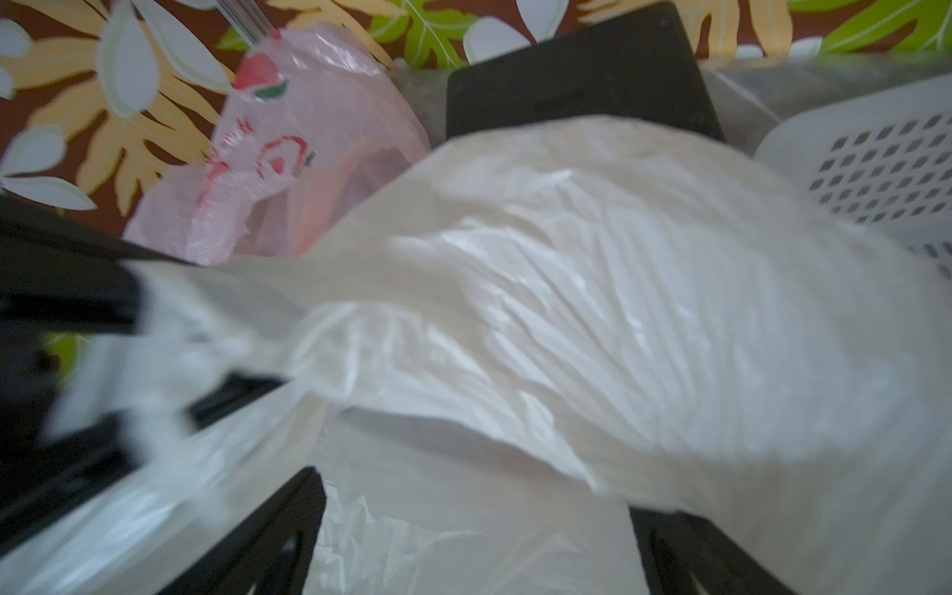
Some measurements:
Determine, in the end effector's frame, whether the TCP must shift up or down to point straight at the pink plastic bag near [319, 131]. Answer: Move the gripper up.
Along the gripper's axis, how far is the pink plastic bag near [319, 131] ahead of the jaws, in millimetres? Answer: Around 253 millimetres forward.
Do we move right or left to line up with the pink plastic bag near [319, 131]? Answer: The answer is left.
